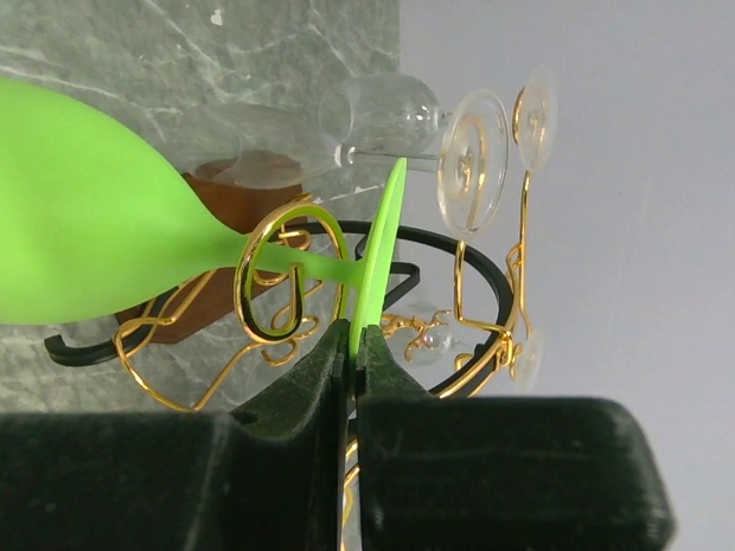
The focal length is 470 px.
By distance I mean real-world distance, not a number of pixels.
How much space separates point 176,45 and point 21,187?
29.4cm

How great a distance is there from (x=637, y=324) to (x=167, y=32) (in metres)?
0.54

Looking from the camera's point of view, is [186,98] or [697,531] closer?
[186,98]

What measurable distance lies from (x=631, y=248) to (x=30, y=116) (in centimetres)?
52.4

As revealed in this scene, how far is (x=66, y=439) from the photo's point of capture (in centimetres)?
3.3

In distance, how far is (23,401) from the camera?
33.9 cm

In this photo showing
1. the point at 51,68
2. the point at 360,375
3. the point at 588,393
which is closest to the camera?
the point at 360,375

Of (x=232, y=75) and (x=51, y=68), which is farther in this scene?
(x=232, y=75)

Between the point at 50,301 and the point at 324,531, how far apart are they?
121mm

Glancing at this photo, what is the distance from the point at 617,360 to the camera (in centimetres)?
53.7

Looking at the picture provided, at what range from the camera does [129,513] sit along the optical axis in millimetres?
30

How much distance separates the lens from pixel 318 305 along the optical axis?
57.2 centimetres

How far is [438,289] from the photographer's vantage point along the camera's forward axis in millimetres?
673

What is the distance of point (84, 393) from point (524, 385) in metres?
0.37

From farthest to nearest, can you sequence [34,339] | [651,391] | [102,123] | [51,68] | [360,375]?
[651,391]
[34,339]
[51,68]
[102,123]
[360,375]

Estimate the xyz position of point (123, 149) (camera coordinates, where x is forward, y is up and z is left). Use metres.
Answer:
(0.147, 0.040, 0.077)

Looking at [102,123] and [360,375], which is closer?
[360,375]

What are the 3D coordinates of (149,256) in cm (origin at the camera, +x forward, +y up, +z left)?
(14.7, 0.6, 6.8)

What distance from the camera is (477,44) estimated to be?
53.2 centimetres

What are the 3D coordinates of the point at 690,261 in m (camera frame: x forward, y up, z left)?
(0.462, 0.014, -0.327)

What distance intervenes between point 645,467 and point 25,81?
0.39m

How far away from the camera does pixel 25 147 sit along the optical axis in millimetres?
131

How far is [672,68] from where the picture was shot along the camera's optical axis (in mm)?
426
